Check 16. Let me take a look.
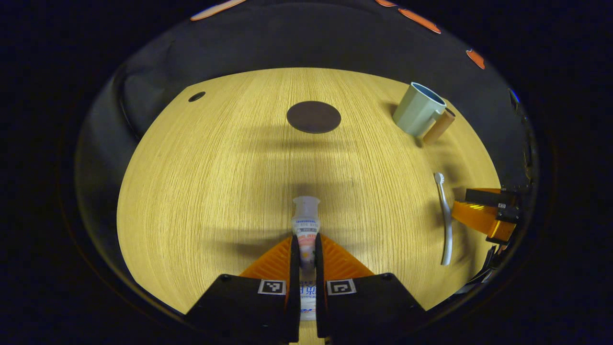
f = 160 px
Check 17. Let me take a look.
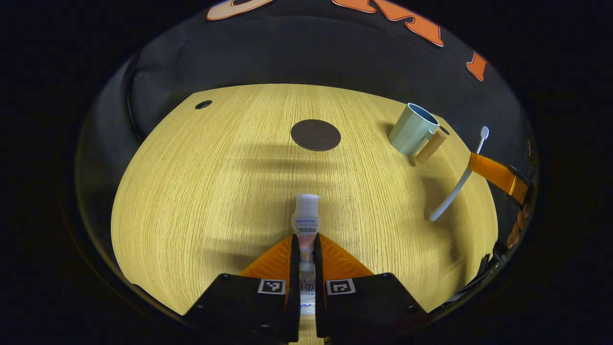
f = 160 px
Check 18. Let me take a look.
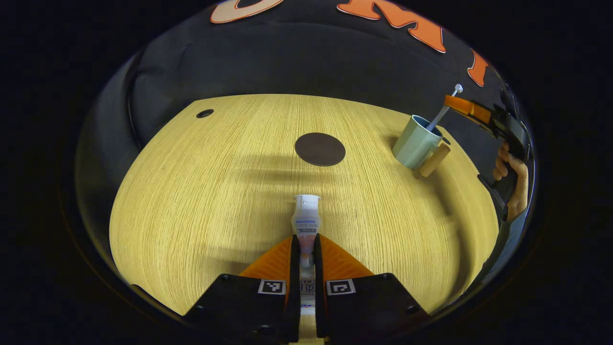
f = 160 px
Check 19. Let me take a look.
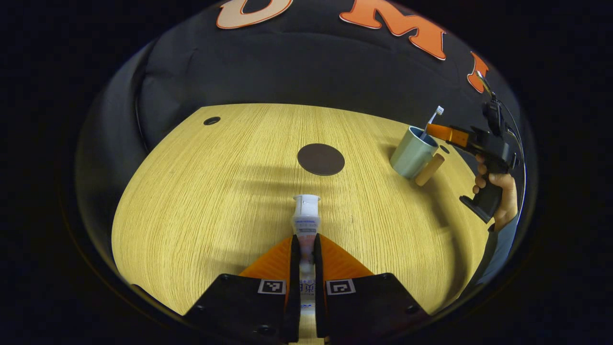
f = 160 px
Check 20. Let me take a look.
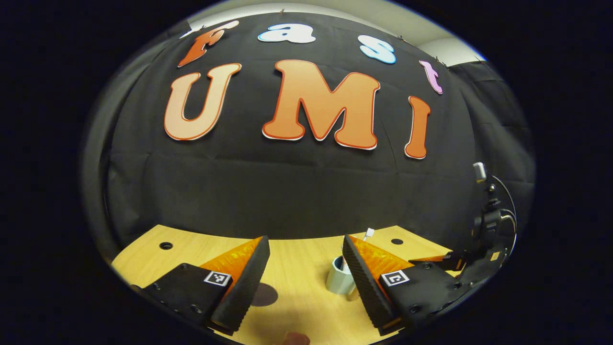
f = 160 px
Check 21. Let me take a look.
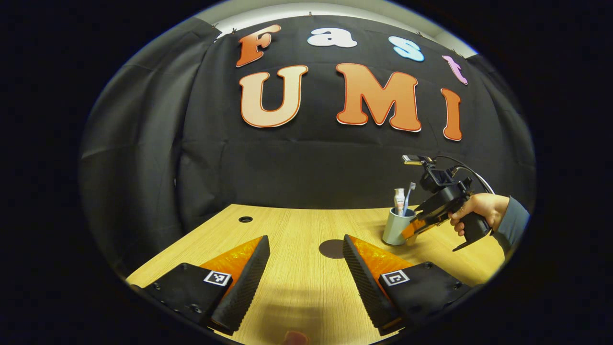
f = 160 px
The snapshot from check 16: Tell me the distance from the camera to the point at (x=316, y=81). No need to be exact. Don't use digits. twenty-nine centimetres
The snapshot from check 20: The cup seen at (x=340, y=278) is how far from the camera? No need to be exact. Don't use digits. twenty-seven centimetres
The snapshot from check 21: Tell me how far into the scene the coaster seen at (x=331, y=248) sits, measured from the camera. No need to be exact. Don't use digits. forty-one centimetres
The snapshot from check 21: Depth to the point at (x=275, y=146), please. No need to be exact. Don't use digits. sixty-four centimetres
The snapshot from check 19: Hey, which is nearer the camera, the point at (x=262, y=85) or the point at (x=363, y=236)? the point at (x=363, y=236)
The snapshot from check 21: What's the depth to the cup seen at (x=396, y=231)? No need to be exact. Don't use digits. thirty-seven centimetres
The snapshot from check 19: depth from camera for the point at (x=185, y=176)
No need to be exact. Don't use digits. twenty-eight centimetres
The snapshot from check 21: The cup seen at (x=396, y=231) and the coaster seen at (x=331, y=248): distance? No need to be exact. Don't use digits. twenty centimetres
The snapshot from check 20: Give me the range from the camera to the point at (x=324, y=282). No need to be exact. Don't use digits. thirty-four centimetres
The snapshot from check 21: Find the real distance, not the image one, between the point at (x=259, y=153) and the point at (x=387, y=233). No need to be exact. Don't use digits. sixty-one centimetres
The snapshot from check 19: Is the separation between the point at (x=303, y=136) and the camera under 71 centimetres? yes
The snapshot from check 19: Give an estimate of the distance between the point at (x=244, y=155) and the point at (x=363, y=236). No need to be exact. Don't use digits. thirty-two centimetres
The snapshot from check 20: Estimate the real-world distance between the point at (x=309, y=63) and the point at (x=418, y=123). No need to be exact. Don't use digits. sixty-one centimetres
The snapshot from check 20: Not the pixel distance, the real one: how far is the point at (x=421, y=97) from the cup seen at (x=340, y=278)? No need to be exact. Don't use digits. one hundred centimetres
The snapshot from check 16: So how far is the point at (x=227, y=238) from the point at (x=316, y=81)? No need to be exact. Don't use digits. thirty-eight centimetres
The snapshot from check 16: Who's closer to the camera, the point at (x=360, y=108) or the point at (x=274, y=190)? the point at (x=274, y=190)
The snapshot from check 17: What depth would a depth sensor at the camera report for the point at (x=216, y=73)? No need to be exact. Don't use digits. thirty-two centimetres
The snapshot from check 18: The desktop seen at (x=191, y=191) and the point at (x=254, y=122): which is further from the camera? the point at (x=254, y=122)
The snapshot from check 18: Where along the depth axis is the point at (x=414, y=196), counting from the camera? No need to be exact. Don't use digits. twenty-four centimetres
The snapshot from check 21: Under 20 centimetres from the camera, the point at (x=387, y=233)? no
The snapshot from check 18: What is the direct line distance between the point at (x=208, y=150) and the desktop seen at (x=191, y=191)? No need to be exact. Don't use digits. ten centimetres
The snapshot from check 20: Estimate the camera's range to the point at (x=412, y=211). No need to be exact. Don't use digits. seventy centimetres
